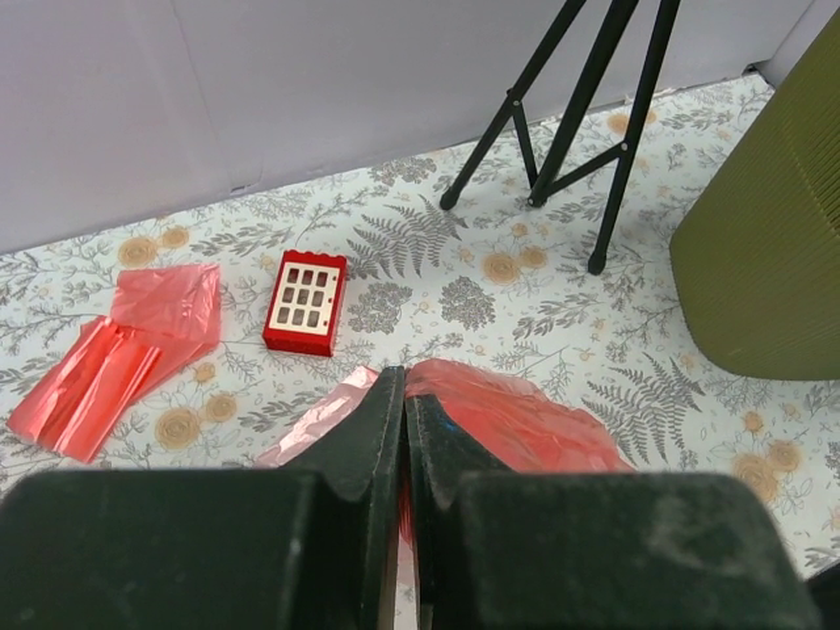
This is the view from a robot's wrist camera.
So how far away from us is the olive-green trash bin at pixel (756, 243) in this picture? ~0.437 m.
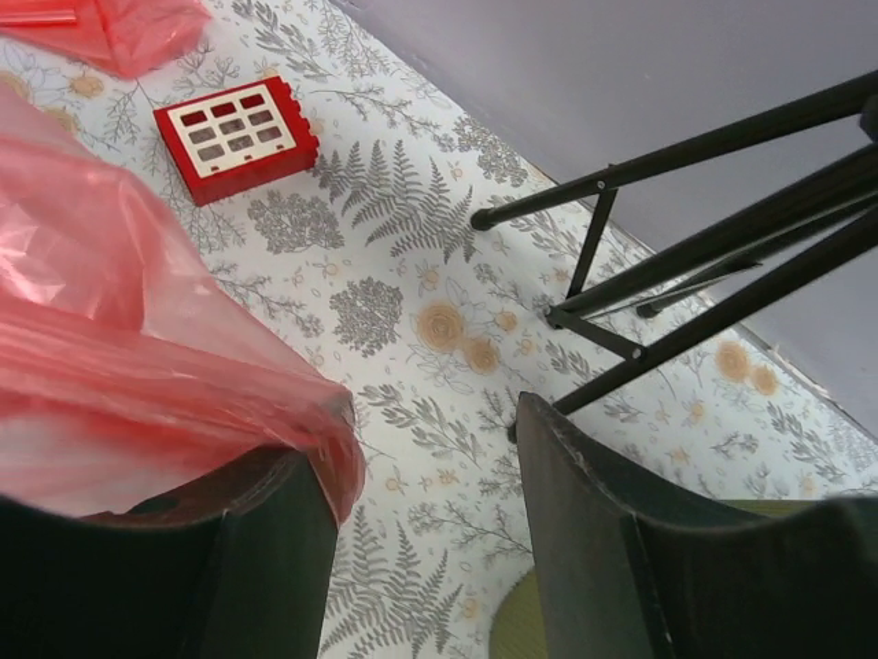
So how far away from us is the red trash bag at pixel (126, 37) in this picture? ~0.404 m.
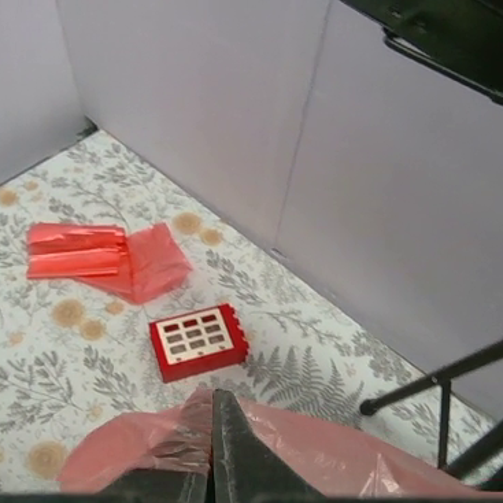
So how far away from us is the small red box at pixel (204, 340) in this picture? ~0.596 m.
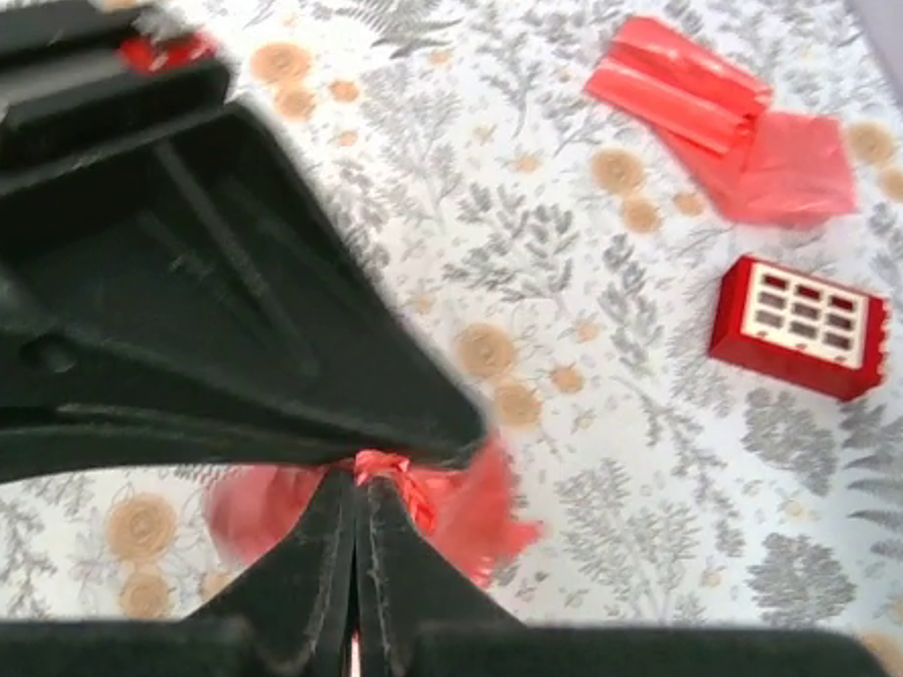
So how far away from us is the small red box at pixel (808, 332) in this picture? ~0.495 m.
